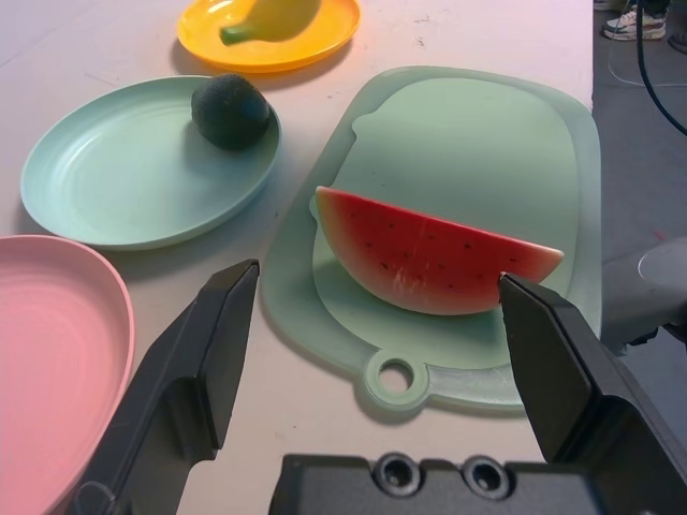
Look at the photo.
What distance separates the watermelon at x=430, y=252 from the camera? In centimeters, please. 22.8 cm
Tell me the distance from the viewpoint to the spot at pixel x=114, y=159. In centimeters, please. 35.9 cm
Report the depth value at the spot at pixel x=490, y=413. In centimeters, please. 22.2 cm
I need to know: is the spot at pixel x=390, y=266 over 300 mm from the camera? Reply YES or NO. NO
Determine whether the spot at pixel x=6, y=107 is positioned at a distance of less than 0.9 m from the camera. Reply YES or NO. YES
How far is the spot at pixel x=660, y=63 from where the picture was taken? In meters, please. 1.909 m
